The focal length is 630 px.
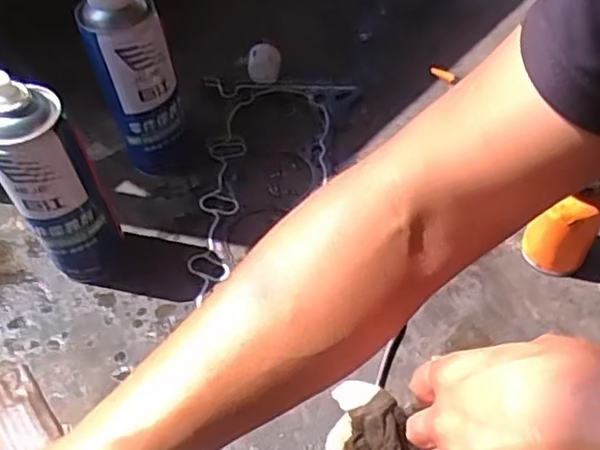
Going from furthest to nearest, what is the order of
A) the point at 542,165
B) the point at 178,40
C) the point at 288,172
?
the point at 178,40
the point at 288,172
the point at 542,165

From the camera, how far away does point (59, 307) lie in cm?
57.7

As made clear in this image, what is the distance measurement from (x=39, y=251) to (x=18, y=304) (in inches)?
2.17

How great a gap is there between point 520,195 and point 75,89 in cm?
62.1

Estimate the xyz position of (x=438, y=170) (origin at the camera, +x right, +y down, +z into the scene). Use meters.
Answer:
(0.065, -0.024, 0.295)

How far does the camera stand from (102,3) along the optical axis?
573 mm

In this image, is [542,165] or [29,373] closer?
[542,165]

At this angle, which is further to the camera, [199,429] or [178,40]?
[178,40]

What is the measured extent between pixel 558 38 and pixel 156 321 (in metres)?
0.414

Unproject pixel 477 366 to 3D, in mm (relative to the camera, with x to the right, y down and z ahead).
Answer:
(83, 66, 279)

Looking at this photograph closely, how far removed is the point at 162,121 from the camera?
63.3cm

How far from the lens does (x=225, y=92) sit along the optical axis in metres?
0.755

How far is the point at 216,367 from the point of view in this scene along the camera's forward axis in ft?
1.025

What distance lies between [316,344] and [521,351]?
0.338 ft

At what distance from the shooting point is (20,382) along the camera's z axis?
525 millimetres

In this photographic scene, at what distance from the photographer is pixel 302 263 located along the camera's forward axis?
32.0cm

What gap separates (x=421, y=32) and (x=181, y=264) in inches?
17.49

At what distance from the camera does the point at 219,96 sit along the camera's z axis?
2.468 feet

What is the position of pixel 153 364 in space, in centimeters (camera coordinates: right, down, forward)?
(-7.5, 7.4, 33.2)

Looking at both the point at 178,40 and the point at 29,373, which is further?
the point at 178,40

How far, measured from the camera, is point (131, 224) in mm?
637

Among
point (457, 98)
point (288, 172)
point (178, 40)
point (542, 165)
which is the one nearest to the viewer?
point (542, 165)

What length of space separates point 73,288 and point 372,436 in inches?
12.07
